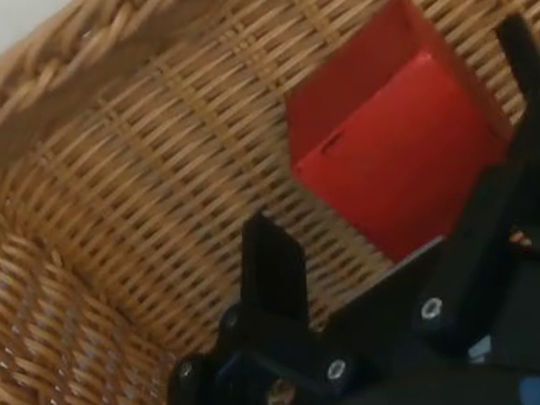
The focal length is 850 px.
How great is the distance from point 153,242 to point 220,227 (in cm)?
2.5

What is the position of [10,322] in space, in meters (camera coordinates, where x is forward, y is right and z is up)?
(0.292, -0.088, -0.041)

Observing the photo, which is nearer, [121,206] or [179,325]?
[121,206]

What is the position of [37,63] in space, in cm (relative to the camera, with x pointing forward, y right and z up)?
(23.0, -6.1, 3.6)

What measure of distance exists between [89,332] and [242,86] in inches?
4.25

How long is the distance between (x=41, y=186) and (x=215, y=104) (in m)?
0.068

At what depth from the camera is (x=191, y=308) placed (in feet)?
1.084

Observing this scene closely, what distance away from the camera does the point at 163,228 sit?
31.2cm

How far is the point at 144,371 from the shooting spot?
0.330 m

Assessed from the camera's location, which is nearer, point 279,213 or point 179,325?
point 279,213

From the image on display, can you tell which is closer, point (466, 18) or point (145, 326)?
point (466, 18)

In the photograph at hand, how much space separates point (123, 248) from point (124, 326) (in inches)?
1.34

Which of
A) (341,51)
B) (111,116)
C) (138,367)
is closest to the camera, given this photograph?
(341,51)

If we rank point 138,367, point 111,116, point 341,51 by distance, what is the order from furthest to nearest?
point 138,367 > point 111,116 > point 341,51

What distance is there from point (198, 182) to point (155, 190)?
0.052ft

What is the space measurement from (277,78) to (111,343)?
119 millimetres

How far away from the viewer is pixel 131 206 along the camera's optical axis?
0.308m

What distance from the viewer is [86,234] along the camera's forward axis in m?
0.312

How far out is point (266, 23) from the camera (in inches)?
10.96

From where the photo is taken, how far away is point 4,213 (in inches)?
11.93

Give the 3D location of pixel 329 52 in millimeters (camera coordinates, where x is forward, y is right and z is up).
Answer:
(283, 20, 49)

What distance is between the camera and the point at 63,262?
1.040 feet

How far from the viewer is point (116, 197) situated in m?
0.305
